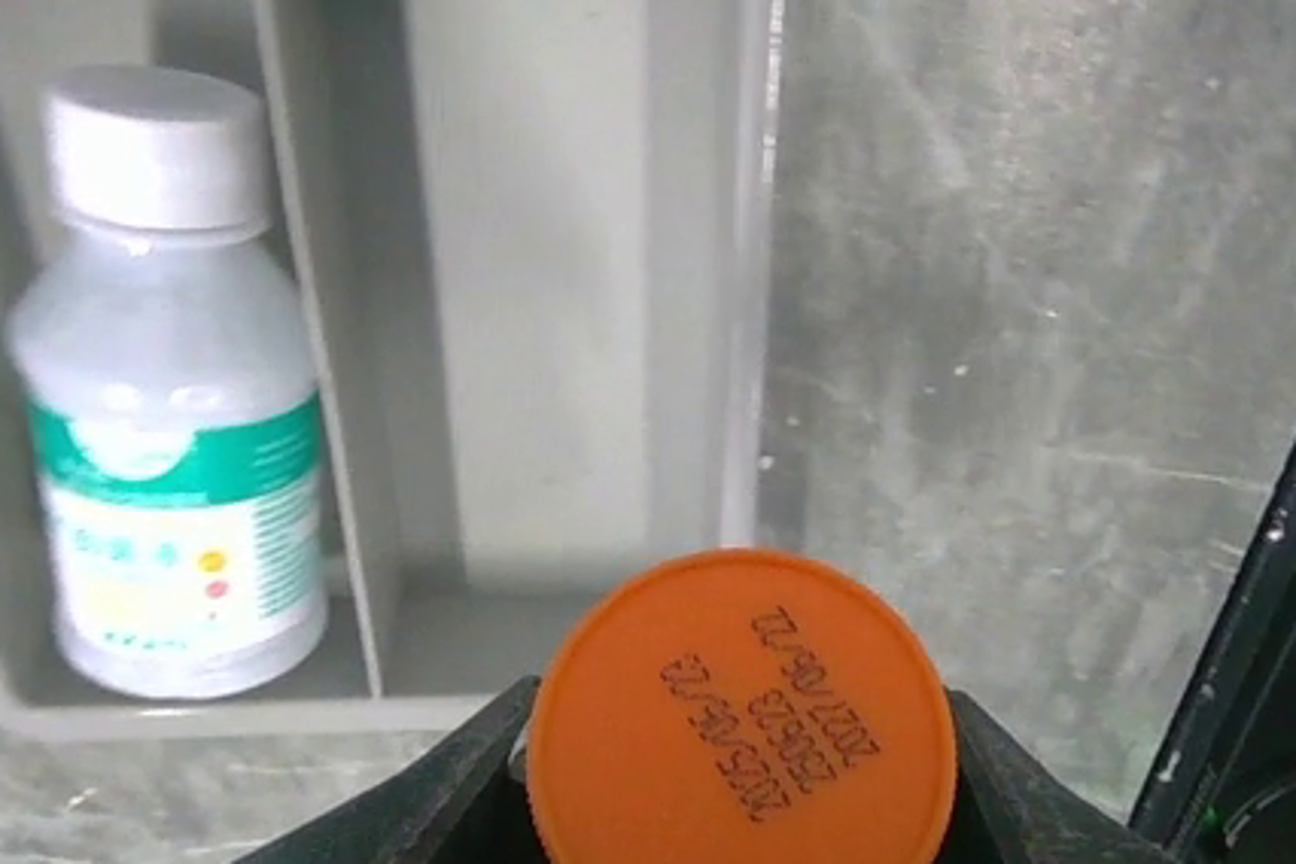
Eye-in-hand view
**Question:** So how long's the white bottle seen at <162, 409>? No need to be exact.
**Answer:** 11 centimeters.

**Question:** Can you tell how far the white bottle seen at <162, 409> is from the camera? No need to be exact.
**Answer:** 18 centimeters.

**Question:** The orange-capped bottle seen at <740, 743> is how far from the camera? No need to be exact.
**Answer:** 10 centimeters.

